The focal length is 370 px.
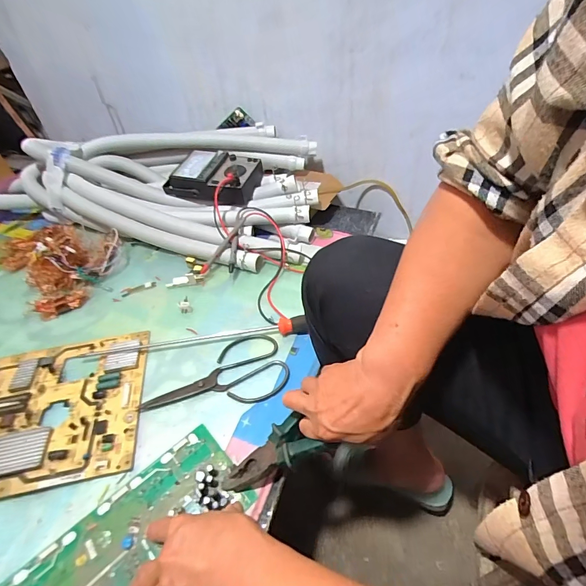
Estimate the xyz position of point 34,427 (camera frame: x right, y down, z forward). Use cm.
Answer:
(-32.9, 17.0, 47.4)

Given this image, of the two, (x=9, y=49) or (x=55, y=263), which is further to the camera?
(x=9, y=49)

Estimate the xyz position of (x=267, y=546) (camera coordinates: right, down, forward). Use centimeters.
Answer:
(-1.9, 19.1, 28.1)

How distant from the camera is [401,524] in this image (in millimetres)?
638

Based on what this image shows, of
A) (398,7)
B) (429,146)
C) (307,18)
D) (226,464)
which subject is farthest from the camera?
(429,146)

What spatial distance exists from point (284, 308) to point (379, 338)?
10.93 inches

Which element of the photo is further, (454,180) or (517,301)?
(454,180)

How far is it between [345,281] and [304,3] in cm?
56.8

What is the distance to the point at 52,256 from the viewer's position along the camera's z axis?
2.035 feet

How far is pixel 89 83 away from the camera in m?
0.876

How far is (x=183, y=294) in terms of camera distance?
24.90 inches

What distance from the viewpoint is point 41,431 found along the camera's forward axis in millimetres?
467

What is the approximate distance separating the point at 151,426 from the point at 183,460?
0.069 m

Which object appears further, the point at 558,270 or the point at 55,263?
the point at 55,263

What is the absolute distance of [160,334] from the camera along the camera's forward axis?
57.8cm

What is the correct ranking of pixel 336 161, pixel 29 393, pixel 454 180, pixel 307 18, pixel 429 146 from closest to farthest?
pixel 454 180 → pixel 29 393 → pixel 307 18 → pixel 429 146 → pixel 336 161

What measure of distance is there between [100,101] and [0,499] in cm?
88.5

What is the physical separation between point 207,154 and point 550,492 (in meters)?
0.755

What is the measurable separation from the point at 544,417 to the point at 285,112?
0.735 meters

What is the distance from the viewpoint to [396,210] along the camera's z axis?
90.2 cm

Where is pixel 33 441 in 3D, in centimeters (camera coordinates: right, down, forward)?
(-31.7, 18.2, 45.7)

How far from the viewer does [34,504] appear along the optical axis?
0.422 m

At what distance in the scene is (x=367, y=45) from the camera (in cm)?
68.3
